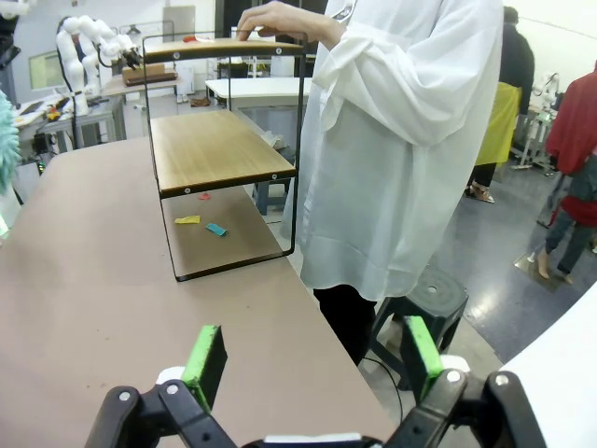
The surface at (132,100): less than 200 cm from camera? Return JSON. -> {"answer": false}
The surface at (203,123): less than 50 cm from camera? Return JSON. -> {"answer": false}
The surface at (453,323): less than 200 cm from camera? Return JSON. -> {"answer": true}
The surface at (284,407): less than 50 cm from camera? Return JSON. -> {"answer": true}
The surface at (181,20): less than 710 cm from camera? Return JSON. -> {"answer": true}
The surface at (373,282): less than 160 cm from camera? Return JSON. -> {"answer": true}
